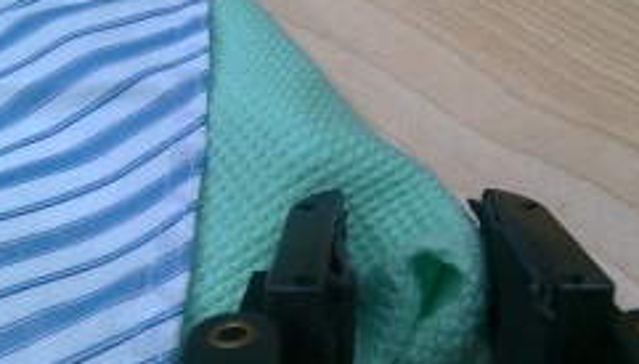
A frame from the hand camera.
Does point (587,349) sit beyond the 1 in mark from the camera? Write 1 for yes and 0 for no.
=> 1
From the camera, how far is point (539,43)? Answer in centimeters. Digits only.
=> 13.4
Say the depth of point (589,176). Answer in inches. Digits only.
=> 4.6
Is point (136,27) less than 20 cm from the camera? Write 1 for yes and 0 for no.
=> 1
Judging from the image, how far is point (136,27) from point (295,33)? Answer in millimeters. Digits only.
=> 39
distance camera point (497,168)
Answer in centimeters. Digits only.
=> 12.1
